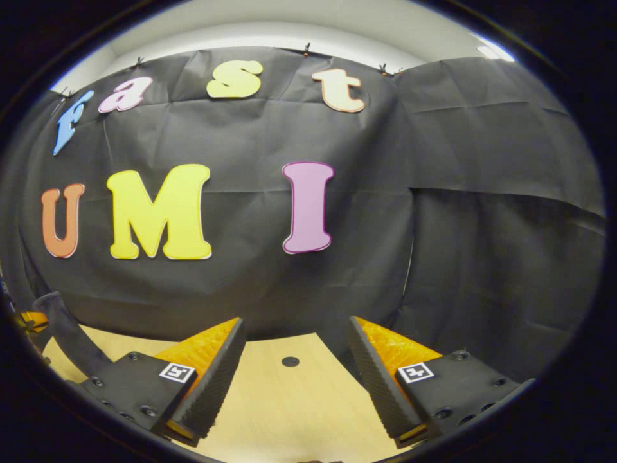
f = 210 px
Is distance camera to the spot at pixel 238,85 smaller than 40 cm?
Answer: No.
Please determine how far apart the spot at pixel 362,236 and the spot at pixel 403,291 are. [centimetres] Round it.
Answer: roughly 40 cm
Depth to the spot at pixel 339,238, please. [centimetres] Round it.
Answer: Its depth is about 76 cm.
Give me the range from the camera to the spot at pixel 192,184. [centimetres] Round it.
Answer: Maybe 55 cm.
